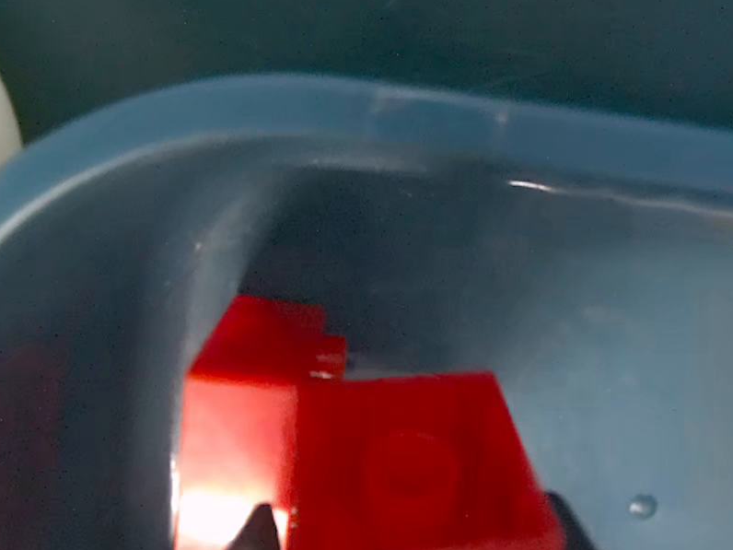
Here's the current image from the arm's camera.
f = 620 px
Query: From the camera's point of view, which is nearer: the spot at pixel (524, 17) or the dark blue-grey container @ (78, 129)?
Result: The dark blue-grey container @ (78, 129) sits closer.
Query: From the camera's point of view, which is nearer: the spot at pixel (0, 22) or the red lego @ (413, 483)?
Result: The red lego @ (413, 483) sits closer.
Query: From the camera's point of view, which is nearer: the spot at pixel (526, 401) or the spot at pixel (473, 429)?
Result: The spot at pixel (473, 429) sits closer.
